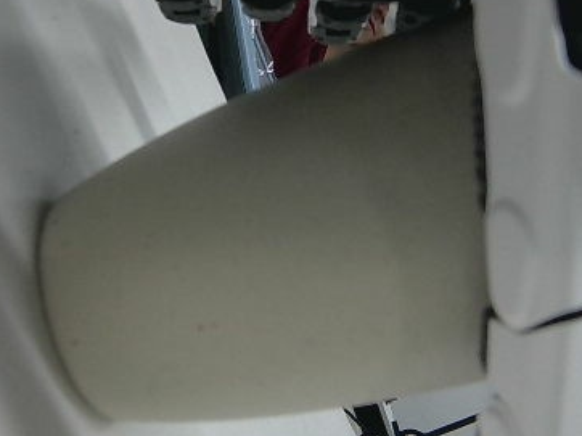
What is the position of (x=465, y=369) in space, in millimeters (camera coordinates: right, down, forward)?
(27, 23, 117)

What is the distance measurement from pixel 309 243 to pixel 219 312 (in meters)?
0.022

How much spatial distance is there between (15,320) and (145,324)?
2.5 centimetres

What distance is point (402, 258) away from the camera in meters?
0.111

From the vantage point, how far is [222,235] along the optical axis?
121mm

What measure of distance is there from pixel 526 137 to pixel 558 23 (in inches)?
0.55

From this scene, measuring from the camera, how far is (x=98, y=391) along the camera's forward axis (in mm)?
150

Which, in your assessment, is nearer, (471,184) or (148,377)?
(471,184)

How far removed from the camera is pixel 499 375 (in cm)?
10.6

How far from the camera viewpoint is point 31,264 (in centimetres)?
15.1

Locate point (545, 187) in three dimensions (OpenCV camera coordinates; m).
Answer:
(0.029, -0.003, 0.085)

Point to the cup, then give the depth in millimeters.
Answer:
(269, 266), 118 millimeters

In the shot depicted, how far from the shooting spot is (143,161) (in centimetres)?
14.0

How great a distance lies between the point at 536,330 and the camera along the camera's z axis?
0.095 metres

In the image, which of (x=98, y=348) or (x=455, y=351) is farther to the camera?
(x=98, y=348)

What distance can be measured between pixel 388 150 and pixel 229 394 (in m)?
0.056

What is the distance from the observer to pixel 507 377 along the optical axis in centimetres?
10.4
